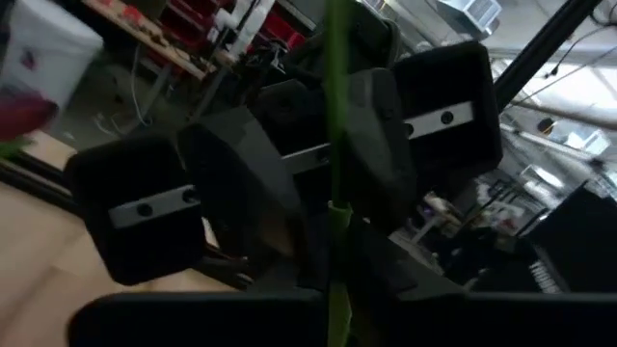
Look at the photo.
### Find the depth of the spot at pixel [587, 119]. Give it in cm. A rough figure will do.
382cm

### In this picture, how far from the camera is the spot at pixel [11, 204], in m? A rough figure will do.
0.49m

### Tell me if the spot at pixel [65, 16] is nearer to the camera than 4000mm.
yes

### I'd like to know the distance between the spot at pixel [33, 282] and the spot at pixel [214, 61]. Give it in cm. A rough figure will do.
220cm

